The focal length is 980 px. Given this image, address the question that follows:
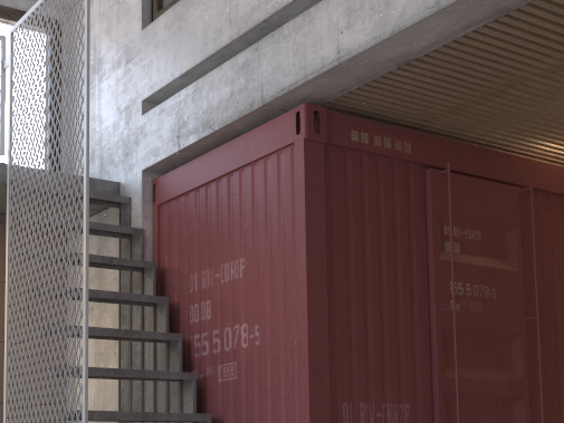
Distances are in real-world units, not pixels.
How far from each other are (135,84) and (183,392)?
8.47ft

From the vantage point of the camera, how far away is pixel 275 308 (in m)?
6.18

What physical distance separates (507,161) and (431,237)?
1.03 m

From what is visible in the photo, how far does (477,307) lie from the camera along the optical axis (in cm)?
675

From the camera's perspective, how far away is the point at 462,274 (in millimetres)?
6736

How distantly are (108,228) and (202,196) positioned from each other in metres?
0.80

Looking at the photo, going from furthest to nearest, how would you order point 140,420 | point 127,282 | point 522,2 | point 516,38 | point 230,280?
point 127,282
point 230,280
point 140,420
point 516,38
point 522,2

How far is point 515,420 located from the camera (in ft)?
22.3

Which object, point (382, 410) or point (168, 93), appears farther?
point (168, 93)

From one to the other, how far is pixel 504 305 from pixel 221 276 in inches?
77.9

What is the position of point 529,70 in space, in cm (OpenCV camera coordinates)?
(144, -80, 602)

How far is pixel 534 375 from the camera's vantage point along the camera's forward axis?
7.03 meters

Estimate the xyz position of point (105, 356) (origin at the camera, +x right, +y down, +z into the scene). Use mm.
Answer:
(-1419, 1160, 7747)

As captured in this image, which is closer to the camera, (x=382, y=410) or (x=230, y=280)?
(x=382, y=410)

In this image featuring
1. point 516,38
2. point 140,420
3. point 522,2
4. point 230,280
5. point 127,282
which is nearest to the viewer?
point 522,2

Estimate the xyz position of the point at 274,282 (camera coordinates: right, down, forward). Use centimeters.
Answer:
(-5, 45, 623)

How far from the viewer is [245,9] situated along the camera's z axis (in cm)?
672

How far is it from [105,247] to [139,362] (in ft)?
3.78

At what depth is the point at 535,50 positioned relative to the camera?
579 cm

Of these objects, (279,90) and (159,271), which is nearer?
(279,90)

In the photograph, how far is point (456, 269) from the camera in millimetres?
6703

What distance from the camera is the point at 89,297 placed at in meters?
6.88

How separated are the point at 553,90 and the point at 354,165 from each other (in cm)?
128
